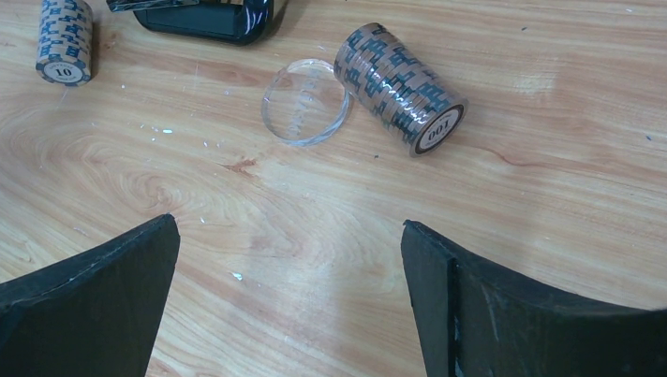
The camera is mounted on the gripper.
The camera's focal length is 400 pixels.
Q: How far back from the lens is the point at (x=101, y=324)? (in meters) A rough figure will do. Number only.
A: 0.09
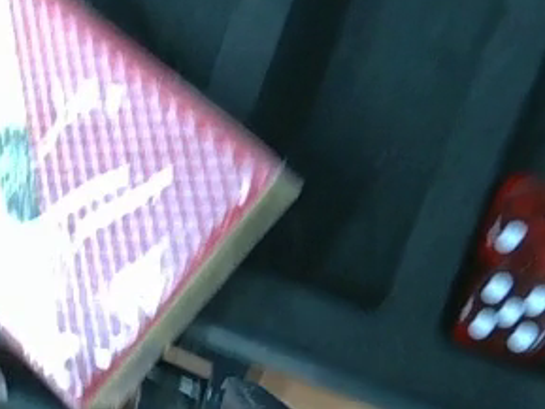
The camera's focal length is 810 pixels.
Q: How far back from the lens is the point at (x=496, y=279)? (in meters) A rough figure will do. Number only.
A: 0.17
